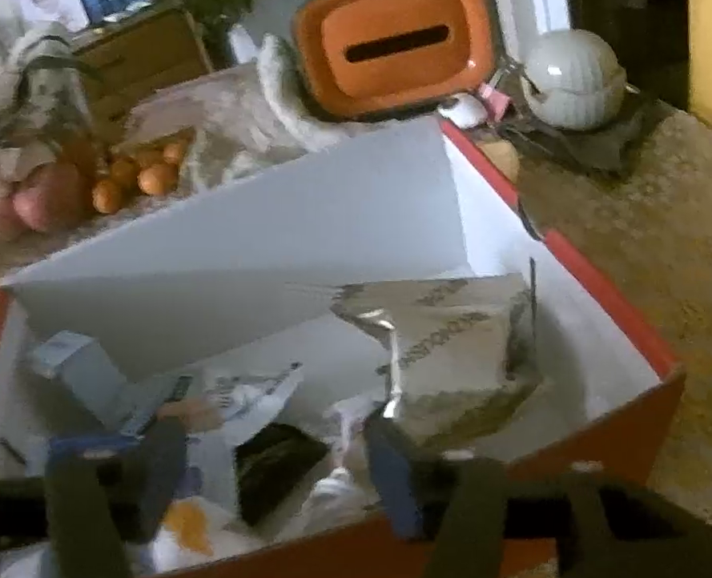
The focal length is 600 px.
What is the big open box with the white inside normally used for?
Holding or storing things
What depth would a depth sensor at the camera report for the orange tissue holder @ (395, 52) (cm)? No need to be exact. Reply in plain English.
From the lens, the orange tissue holder @ (395, 52) is about 52 centimetres away.
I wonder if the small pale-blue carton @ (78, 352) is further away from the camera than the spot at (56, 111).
no
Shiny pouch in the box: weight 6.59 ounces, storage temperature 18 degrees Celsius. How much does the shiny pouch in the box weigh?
The shiny pouch weighs 6.59 ounces.
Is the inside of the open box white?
Yes, the inside of the box is white.
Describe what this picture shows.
A gripper is over an open red box with a white inside that holds a shiny pouch, a small carton and other odds and ends, with fruit and an orange container with a dark slot behind it.
